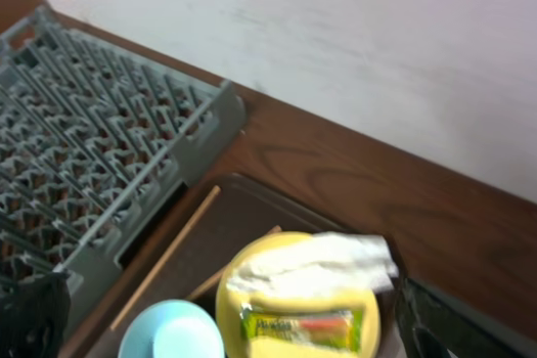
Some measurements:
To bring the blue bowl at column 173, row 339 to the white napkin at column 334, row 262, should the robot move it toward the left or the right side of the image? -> right
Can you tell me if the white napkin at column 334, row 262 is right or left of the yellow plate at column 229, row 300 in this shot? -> right
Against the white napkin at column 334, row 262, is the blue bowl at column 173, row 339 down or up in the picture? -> down
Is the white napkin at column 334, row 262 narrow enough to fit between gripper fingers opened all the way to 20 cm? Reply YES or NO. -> YES
